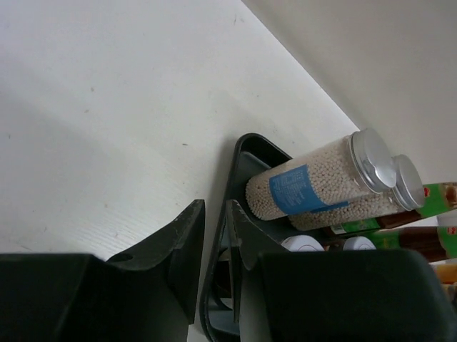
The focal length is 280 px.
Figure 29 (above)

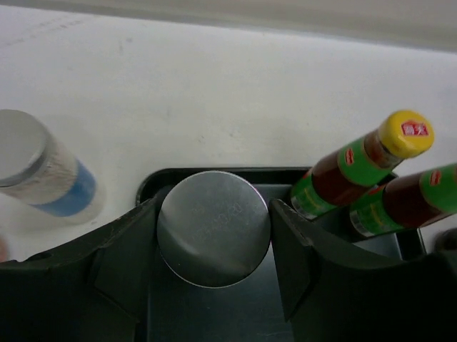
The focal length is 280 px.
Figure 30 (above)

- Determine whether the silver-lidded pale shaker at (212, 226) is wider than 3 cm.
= Yes
